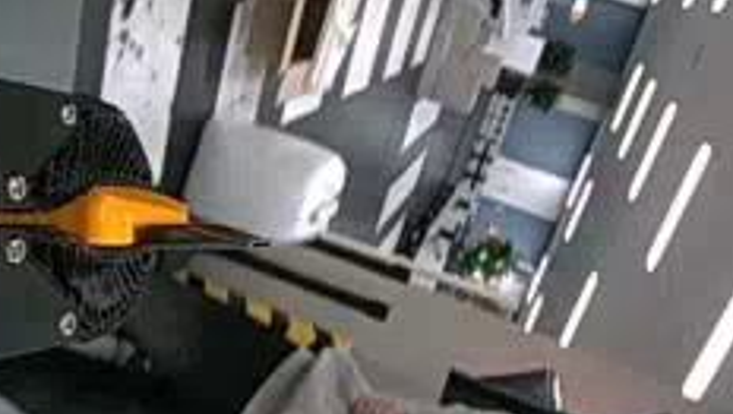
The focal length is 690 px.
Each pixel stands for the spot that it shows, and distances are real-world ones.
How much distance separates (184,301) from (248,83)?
1.590m

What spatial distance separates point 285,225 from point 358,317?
0.530 meters

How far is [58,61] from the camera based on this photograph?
170.4cm

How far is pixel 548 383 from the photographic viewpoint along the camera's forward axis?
1972mm

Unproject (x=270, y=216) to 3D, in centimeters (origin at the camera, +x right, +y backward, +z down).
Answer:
(-35.0, -249.1, 3.5)

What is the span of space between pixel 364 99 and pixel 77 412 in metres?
3.697

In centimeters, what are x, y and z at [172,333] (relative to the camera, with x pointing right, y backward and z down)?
(-39.9, -140.2, 26.0)

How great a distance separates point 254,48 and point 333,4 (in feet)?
1.475

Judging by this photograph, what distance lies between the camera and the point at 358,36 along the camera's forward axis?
4188 mm

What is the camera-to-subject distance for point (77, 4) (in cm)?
170.1

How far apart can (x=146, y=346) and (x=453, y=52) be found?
6005mm

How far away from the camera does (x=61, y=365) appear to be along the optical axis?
146.7 cm

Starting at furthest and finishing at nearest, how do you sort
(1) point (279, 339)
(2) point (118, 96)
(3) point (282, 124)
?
(3) point (282, 124)
(2) point (118, 96)
(1) point (279, 339)

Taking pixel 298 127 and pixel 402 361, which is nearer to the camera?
pixel 402 361

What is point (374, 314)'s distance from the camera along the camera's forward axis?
250.1 cm

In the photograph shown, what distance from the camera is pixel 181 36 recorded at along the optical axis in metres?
2.211

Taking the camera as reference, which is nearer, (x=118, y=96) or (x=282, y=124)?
(x=118, y=96)

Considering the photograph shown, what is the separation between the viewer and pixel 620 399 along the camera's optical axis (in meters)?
2.795

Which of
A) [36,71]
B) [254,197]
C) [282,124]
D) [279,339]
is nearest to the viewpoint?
[279,339]

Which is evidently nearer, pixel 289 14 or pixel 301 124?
pixel 289 14

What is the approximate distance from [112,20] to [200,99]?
668 millimetres

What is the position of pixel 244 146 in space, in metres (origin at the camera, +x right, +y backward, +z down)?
(-0.450, -2.542, -0.222)

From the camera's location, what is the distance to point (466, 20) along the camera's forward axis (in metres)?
6.845
